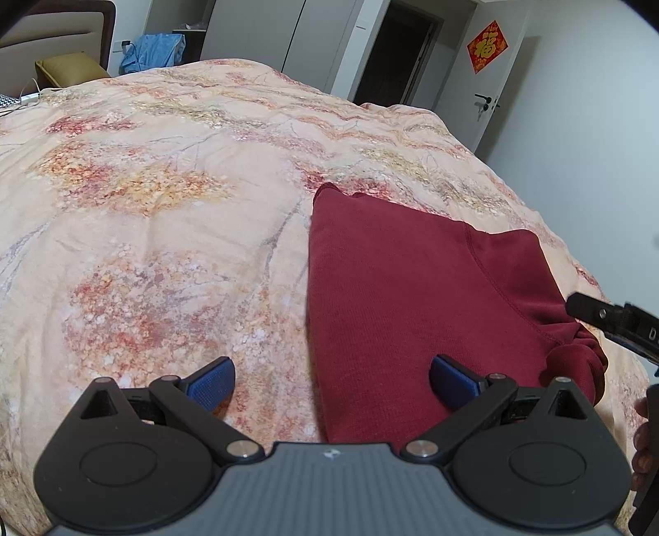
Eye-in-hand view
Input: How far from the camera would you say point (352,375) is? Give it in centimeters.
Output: 14.5 cm
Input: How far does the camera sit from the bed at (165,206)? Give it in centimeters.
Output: 24.0 cm
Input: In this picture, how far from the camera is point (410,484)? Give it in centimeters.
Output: 5.0 cm
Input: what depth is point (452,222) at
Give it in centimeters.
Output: 29.5 cm
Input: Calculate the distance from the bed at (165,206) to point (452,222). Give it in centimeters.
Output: 27.9 cm
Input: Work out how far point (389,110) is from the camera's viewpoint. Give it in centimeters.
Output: 138.5 cm
